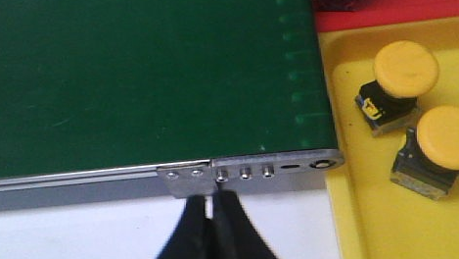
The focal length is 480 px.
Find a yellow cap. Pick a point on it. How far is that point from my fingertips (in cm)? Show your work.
Where the fingertips would meet: pixel (219, 232), depth ≈ 11.7 cm
Yellow cap: pixel (452, 137), depth ≈ 27.1 cm
Ahead = object depth - fingertip depth = 27.1 - 11.7 = 15.4 cm
Right of the fingertips ≈ 13.4 cm
Down from the fingertips ≈ -1.1 cm
Total distance = √(ahead² + right² + down²) = √(15.4² + 13.4² + (-1.1)²) = 20.4 cm
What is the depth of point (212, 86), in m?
0.31
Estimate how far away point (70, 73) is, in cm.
32.6
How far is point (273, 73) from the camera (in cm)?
31.0
